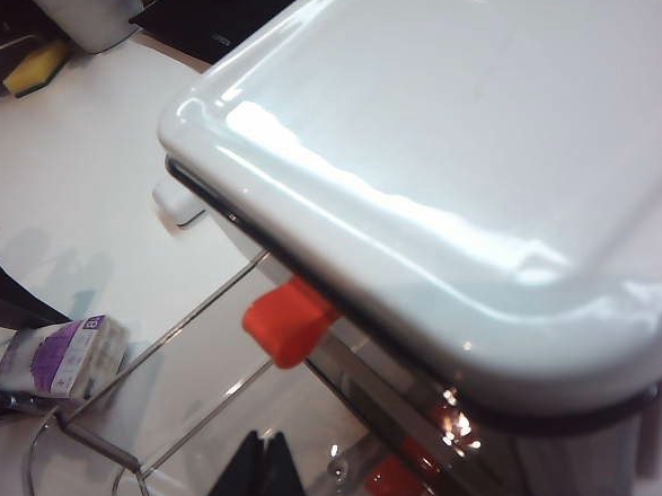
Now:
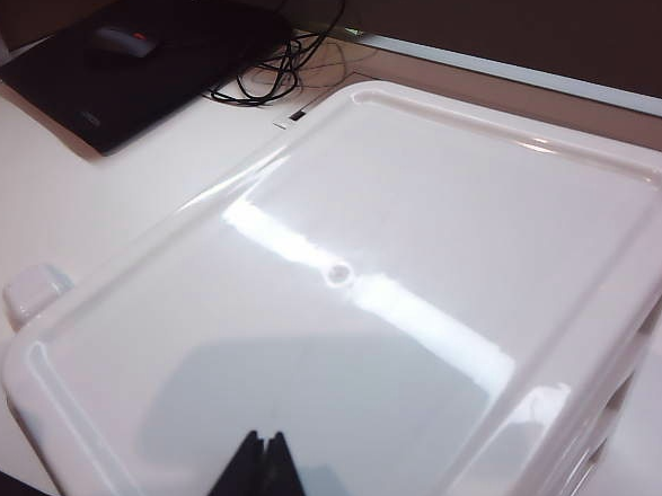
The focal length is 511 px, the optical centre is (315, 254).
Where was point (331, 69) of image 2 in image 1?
out of view
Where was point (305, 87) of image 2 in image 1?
out of view
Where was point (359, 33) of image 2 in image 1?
out of view
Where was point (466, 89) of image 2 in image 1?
out of view
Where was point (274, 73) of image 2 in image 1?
out of view
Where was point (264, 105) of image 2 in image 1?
hidden
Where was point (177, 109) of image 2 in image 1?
hidden
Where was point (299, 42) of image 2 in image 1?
out of view
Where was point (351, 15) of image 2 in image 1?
out of view
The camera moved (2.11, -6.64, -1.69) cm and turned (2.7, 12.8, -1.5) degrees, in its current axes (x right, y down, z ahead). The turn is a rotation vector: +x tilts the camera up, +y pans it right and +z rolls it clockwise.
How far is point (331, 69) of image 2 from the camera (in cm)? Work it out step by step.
In image 1: out of view, so can't triangulate
Estimated depth: about 56.7 cm
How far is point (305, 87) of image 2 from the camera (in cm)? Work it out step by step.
In image 1: out of view, so can't triangulate
Estimated depth: about 55.2 cm
